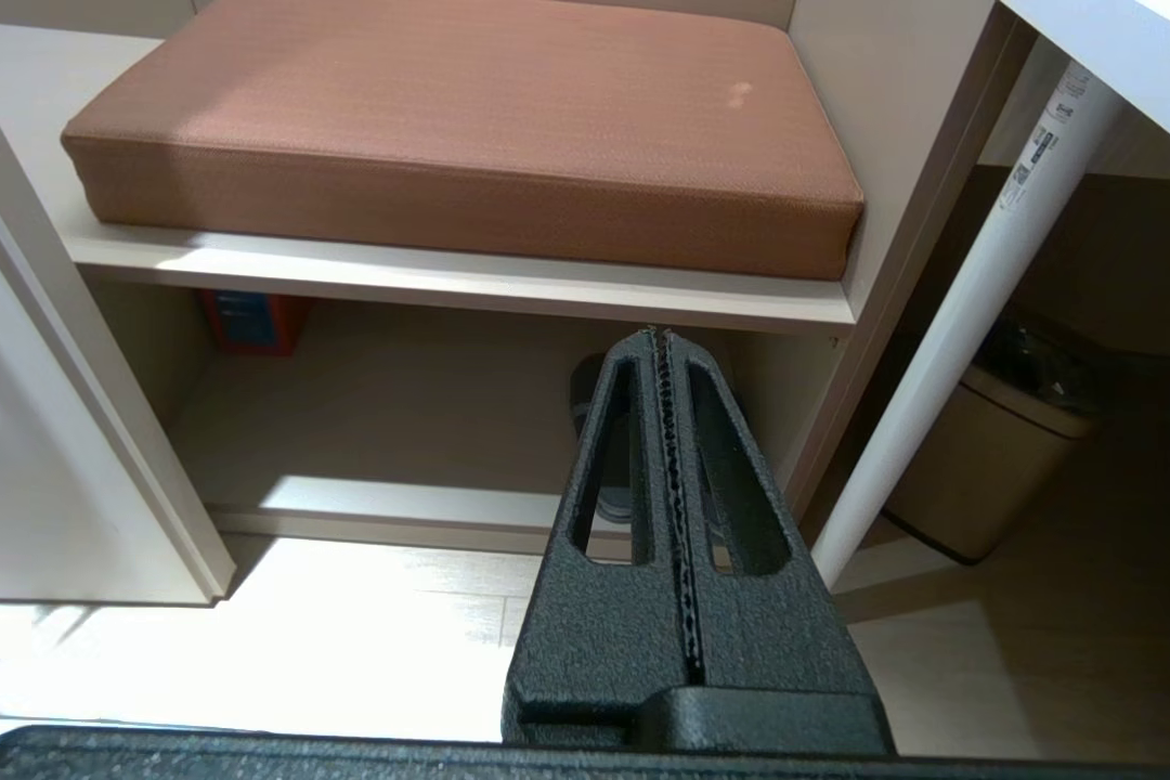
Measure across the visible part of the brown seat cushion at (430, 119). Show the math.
Real size ≈ 65.0 cm
Edges: (102, 93), (842, 152)
Size in the image = √((842 − 102)² + (152 − 93)²) = 742 px
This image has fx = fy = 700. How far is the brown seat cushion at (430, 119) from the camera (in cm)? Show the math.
Distance = focal length × real size / size in the image = 700 × 65.0 / 742 = 61.3 cm
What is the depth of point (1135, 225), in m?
1.08
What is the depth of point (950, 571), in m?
0.91
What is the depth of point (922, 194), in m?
0.52
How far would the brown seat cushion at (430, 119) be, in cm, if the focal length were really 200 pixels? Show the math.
Distance = focal length × real size / size in the image = 200 × 65.0 / 742 = 17.5 cm
